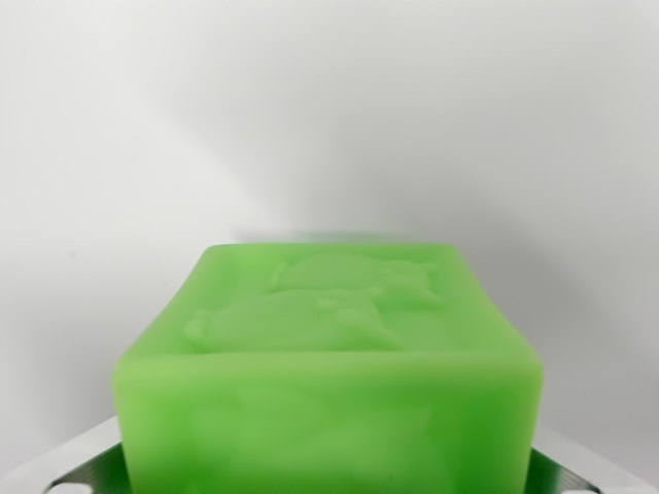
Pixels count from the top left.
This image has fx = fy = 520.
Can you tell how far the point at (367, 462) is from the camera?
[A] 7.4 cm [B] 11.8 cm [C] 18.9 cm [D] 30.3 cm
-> [A] 7.4 cm
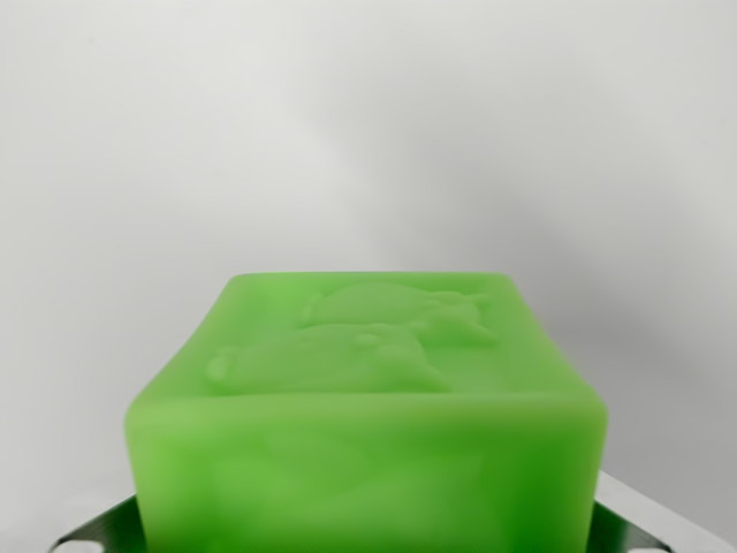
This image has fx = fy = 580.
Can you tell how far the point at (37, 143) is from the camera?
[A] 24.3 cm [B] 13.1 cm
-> [A] 24.3 cm
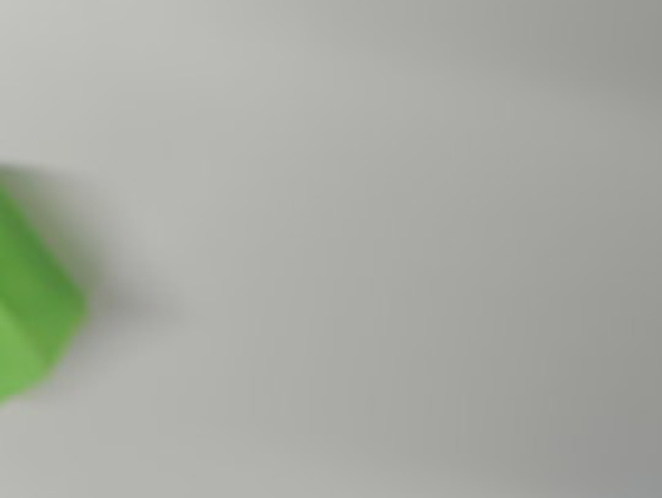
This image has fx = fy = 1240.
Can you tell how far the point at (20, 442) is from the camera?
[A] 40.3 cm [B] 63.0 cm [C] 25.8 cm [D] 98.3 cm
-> [A] 40.3 cm
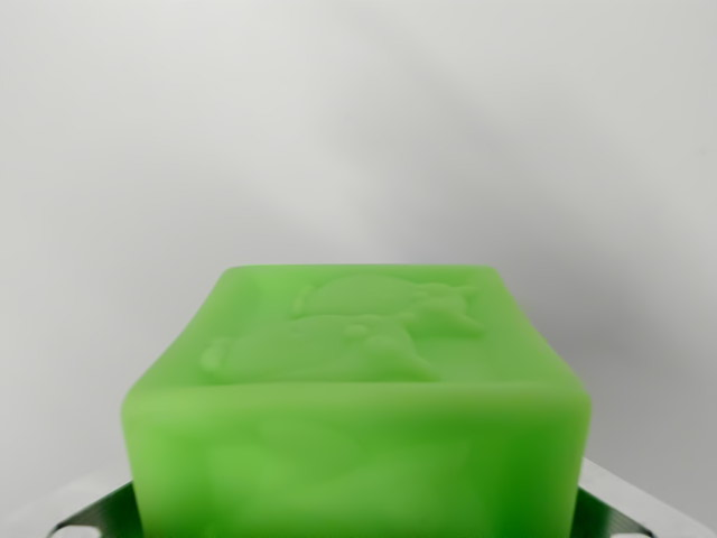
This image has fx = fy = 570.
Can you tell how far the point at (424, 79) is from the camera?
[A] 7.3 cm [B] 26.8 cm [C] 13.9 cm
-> [B] 26.8 cm
